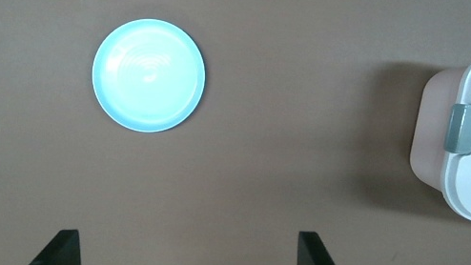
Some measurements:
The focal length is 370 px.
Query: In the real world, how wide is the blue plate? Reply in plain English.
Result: 18.4 centimeters
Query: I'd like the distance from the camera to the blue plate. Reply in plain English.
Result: That's 61.7 centimeters.
